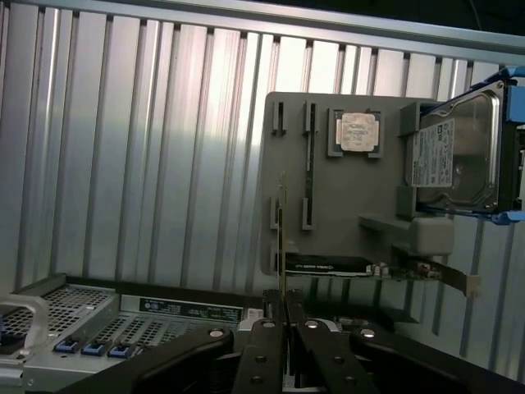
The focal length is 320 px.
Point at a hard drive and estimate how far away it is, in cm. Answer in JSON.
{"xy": [458, 170], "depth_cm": 28.3}
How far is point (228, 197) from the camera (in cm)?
38.9
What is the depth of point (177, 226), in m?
0.388
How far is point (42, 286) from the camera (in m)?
0.338
